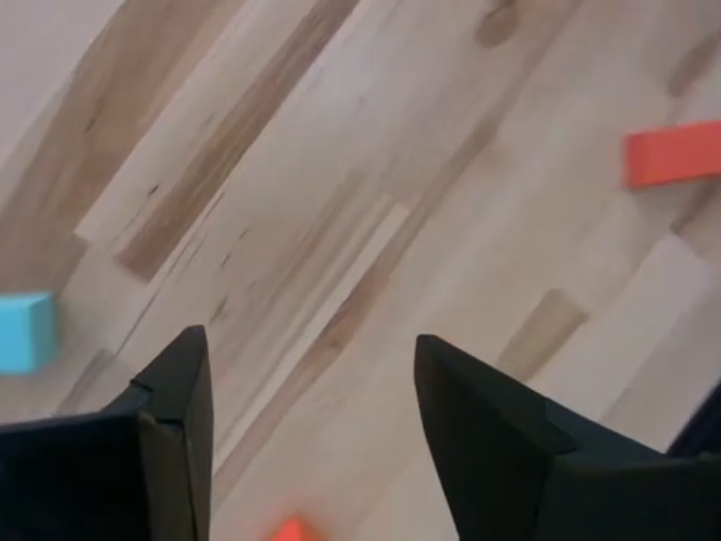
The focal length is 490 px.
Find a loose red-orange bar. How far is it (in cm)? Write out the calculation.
Pixel: (685, 154)
Edge pixels: (681, 123), (690, 180)
Span in the image = sqrt((690 - 681)^2 + (180 - 123)^2) = 58 px
Real span ≈ 3.0 cm
Depth = focal length * real span / span in the image = 490 * 3.0 / 58 = 25.3 cm
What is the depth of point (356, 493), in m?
0.265
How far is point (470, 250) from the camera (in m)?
0.259
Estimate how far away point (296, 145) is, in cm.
24.1
